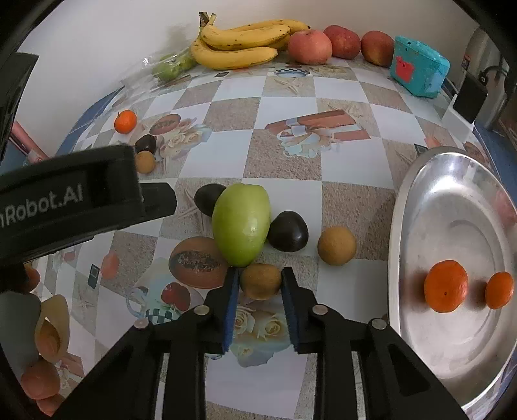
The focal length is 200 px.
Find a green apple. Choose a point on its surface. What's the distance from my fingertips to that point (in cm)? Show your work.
Where the fingertips would meet: pixel (259, 276), depth ≈ 12.9 cm
Green apple: pixel (241, 217), depth ≈ 11.1 cm
Ahead = object depth - fingertip depth = 11.1 - 12.9 = -1.8 cm
Right of the fingertips ≈ -1.0 cm
Down from the fingertips ≈ -3.9 cm
Total distance = √(ahead² + right² + down²) = √((-1.8)² + (-1.0)² + (-3.9)²) = 4.4 cm
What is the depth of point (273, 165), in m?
0.17
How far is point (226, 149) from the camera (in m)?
0.18
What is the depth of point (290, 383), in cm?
9.8
